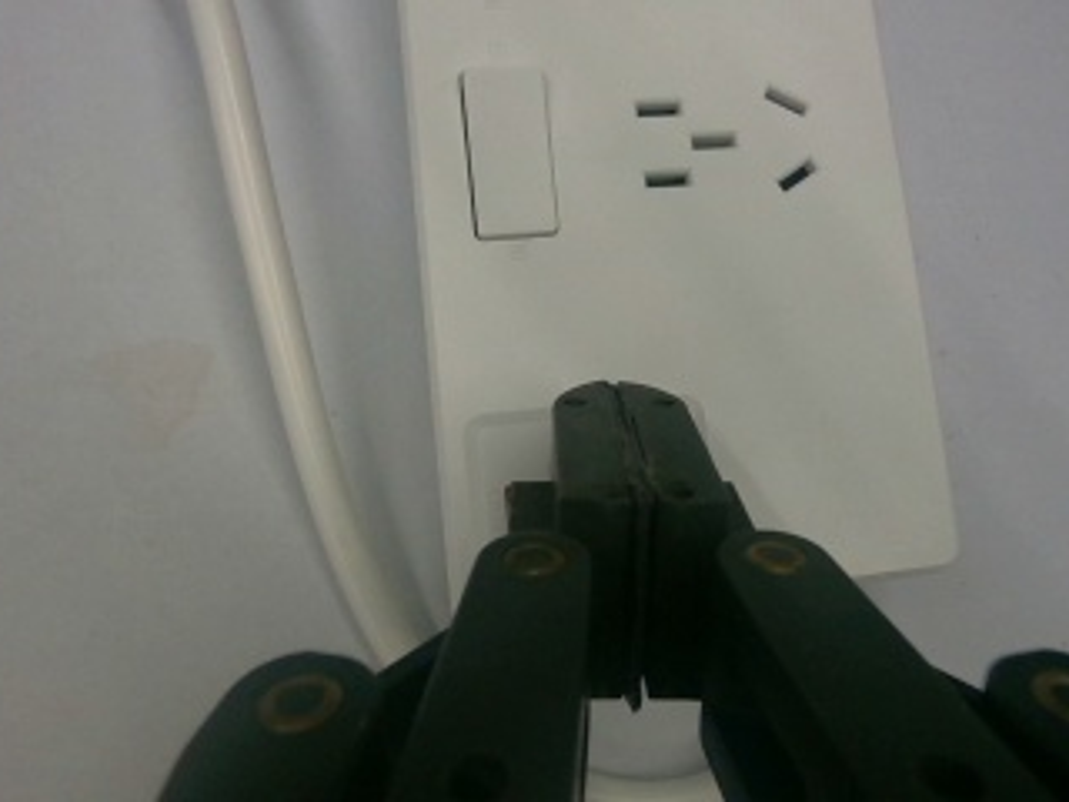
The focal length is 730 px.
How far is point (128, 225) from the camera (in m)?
0.138
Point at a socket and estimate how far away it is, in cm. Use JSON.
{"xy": [719, 142], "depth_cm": 12.3}
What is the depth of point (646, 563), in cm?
7.6
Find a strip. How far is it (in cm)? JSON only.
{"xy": [676, 269], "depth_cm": 12.0}
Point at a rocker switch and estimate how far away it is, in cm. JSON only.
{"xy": [509, 152], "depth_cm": 12.0}
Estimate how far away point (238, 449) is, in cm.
13.5
